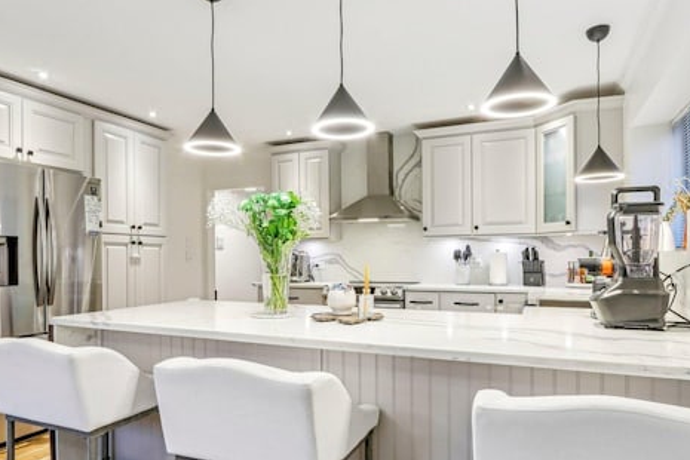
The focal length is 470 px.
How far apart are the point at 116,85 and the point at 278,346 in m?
2.62

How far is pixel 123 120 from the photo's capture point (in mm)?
4088

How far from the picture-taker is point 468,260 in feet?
14.3

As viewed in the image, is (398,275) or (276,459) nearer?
(276,459)

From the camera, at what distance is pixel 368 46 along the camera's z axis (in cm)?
286

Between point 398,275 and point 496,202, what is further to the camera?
point 398,275

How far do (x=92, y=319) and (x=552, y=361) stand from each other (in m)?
1.84

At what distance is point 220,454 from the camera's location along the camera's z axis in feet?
4.26

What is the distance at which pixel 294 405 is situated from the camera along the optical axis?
1159mm

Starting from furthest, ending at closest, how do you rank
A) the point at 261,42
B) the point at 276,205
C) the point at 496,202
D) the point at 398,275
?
the point at 398,275 > the point at 496,202 > the point at 261,42 > the point at 276,205

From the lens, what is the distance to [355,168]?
4.98m

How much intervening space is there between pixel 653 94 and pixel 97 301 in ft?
12.9

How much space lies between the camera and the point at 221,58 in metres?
3.03

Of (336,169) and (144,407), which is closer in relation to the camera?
(144,407)

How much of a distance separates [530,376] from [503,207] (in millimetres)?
2769

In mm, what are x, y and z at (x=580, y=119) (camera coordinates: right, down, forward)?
(1821, -846, 3635)

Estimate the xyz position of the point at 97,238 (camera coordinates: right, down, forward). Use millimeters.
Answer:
(-1902, 69, 3626)

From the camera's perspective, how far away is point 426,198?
4325 mm

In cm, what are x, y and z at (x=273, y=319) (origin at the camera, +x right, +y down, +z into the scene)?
(-30, 39, 199)

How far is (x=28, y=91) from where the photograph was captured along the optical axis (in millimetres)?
3327

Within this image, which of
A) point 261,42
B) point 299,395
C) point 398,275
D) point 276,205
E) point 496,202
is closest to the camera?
point 299,395

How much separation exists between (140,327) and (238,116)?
277 cm

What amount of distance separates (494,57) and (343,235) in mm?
2537
